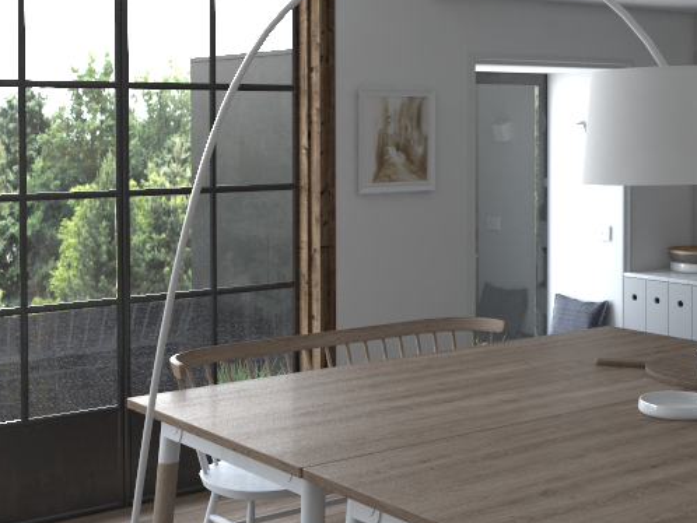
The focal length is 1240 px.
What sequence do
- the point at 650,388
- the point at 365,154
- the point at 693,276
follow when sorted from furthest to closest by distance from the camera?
the point at 693,276
the point at 365,154
the point at 650,388

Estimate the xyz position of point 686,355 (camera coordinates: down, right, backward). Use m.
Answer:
(0.31, 1.13, -4.11)

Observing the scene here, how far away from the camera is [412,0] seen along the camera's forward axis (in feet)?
18.2

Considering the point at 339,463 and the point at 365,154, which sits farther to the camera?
the point at 365,154

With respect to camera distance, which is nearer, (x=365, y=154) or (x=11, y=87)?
(x=11, y=87)

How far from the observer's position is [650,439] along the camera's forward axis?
3.12m

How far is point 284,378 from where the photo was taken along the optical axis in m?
3.93

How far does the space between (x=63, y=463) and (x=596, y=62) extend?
10.7 feet

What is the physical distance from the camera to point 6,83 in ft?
15.3

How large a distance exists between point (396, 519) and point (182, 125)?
2.74 meters

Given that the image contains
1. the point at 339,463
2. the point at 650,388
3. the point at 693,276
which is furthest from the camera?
the point at 693,276

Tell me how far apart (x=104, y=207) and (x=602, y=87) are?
8.19 feet

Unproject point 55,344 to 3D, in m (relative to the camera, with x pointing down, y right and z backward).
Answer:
(0.32, -1.13, -4.90)

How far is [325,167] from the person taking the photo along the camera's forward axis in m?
5.37

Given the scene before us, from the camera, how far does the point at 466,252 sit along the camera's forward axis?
19.3 ft

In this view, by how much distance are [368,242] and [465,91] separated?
887 millimetres

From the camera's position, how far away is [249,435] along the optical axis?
10.6ft

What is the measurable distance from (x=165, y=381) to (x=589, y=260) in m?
2.63

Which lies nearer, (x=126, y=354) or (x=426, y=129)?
(x=126, y=354)

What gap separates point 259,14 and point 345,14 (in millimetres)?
376

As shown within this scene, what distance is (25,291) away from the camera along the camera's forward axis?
4802 millimetres

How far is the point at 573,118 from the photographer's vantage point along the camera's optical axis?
6.76 meters

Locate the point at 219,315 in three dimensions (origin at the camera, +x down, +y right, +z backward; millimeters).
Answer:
(224, -543, -5304)
